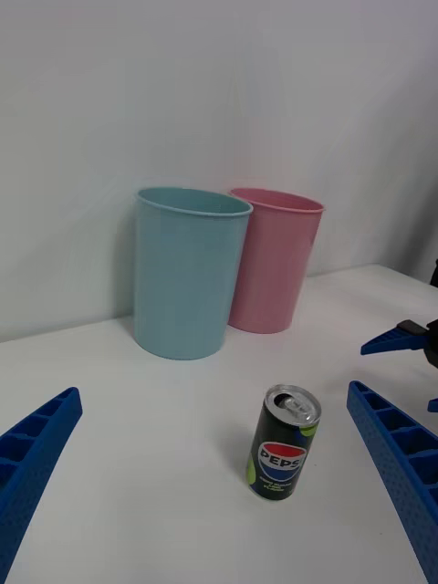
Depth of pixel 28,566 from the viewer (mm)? 255 millimeters
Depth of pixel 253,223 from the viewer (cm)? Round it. 54 centimeters
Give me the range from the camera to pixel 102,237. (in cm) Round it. 54 centimeters
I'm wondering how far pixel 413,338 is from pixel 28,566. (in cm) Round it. 42 centimeters
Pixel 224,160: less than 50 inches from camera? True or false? true
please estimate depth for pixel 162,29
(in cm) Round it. 47 centimeters
